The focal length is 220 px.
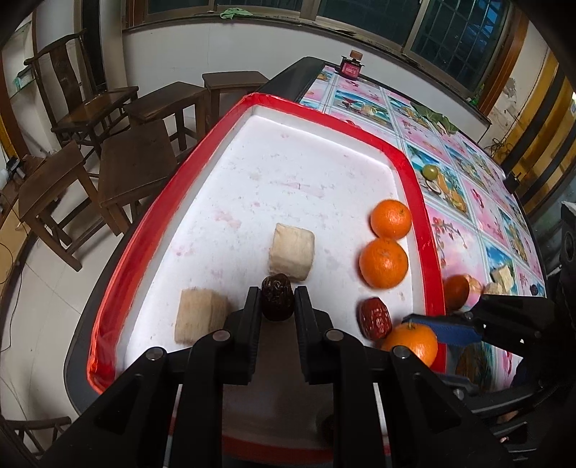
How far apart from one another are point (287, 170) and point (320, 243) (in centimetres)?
7.9

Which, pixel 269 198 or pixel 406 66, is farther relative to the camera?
pixel 406 66

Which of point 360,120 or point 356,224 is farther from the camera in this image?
point 360,120

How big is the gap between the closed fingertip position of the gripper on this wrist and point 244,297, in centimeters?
2.0

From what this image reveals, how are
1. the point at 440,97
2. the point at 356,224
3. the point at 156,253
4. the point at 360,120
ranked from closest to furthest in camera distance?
the point at 156,253
the point at 356,224
the point at 360,120
the point at 440,97

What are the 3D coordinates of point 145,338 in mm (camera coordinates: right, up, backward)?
(-78, -61, -104)

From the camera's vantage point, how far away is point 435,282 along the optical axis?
5.52 inches

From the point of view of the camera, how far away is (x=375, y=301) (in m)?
0.131

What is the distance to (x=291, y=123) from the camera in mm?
241

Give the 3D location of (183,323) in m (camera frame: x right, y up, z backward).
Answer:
(-0.045, -0.042, -0.094)

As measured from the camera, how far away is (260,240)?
155 millimetres

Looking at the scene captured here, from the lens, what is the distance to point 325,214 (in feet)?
0.586

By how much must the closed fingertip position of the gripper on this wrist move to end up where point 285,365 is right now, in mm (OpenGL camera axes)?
(5, -41, 17)

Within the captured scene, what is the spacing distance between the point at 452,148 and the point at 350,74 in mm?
340

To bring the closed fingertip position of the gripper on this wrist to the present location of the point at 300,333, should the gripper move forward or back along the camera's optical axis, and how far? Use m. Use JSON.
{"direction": "back", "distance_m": 0.042}

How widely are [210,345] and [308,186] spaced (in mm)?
157

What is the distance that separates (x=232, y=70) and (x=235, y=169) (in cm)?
145.0

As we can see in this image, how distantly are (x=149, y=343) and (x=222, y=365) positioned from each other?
0.232 feet

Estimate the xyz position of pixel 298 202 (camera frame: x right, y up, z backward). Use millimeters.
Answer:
(18, 27, -180)

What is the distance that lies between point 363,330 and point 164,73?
189.4cm

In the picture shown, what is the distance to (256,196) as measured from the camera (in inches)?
6.89

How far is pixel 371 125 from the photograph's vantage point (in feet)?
1.062

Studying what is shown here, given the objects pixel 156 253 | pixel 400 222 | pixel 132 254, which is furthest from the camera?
pixel 400 222

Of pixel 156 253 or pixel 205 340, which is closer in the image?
pixel 205 340

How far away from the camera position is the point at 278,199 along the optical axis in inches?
6.98

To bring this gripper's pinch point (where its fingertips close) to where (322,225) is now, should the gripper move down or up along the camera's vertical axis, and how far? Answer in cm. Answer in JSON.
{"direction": "up", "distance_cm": 4.3}

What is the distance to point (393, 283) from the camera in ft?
0.438
